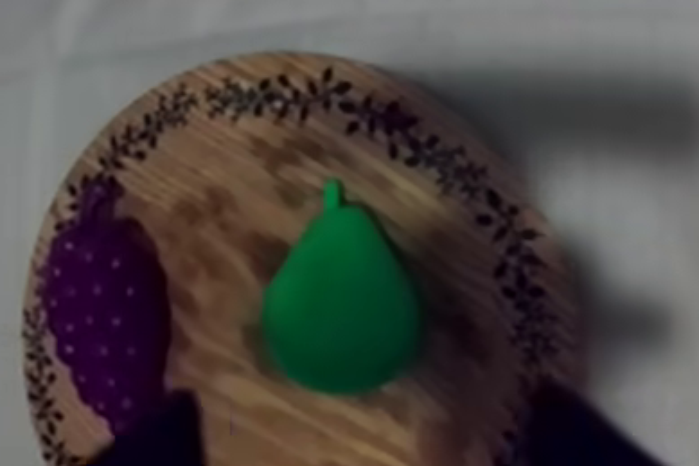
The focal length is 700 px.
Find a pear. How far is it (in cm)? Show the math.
Location: (342, 322)
Endpoints: (304, 385), (387, 240)
Size in the image = √((387 − 304)² + (385 − 240)²) = 167 px
Real size ≈ 6.8 cm
Distance = focal length × real size ÷ size in the image = 700 × 6.8 ÷ 167 = 28.5 cm
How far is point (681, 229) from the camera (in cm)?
28.3
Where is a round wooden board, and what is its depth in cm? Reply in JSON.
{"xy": [220, 150], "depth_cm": 33.2}
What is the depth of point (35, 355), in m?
0.362
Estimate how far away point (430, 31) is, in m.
0.311
